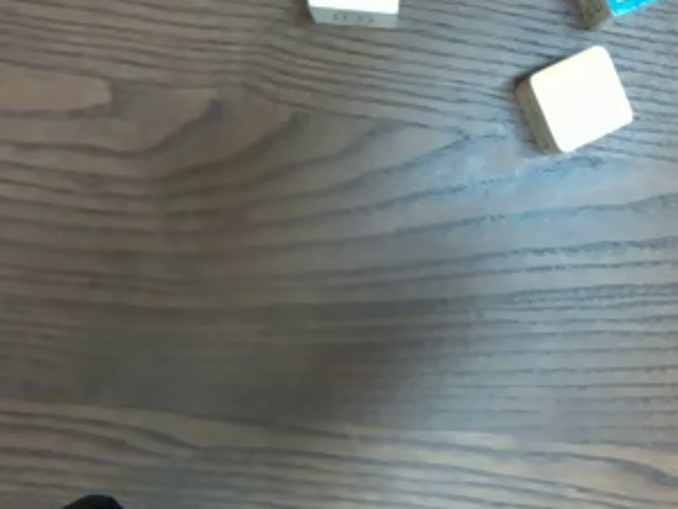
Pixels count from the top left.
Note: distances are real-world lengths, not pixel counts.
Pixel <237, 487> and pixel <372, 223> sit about 119 mm from each other.
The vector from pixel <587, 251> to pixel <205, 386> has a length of 161 mm.
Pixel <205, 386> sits 306 mm from the camera.
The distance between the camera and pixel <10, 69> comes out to 299 mm.
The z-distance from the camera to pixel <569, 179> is 288 mm.
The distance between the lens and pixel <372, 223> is 295 mm.
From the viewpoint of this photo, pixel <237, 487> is 309 mm away.
